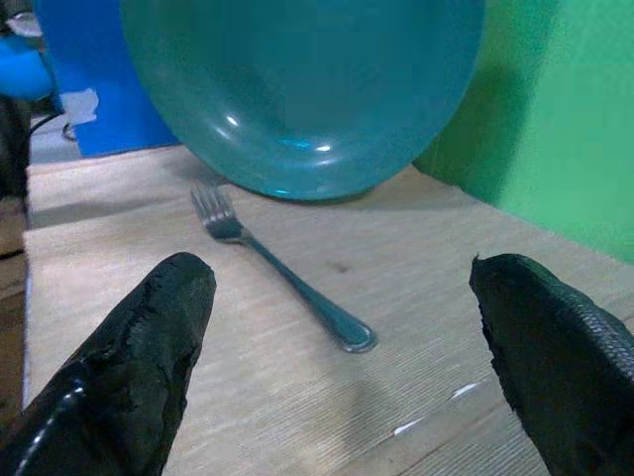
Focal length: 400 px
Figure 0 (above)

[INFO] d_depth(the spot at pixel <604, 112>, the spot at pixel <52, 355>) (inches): 2.3
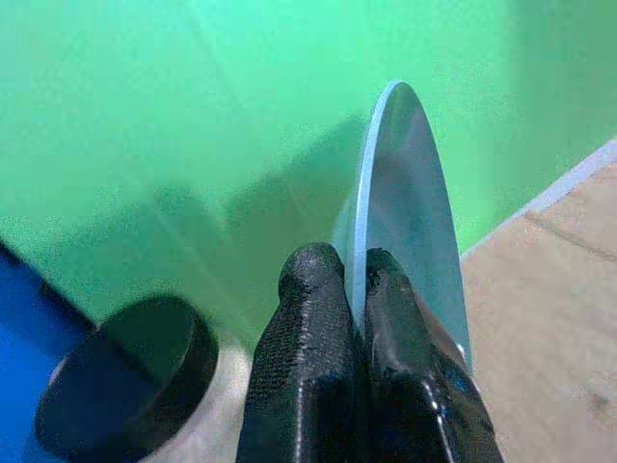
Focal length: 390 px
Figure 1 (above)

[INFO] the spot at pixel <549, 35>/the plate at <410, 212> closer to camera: plate at <410, 212>
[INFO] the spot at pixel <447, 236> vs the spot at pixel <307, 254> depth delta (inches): 6.4
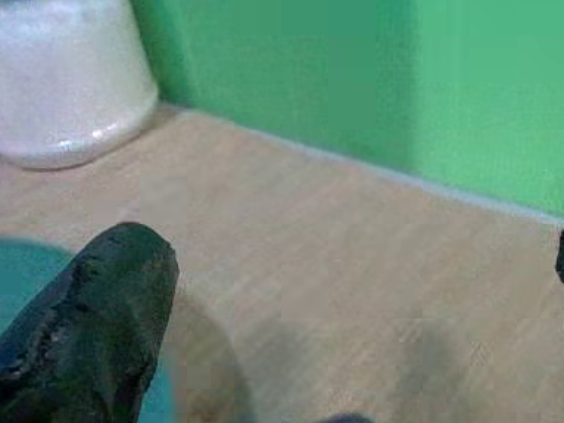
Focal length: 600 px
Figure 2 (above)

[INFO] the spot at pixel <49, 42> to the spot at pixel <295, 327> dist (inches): 7.8
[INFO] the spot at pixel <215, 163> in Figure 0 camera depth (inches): 12.9
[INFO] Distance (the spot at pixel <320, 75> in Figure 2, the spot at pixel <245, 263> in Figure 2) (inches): 4.1
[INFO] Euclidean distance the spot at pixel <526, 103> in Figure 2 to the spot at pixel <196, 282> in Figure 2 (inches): 6.3
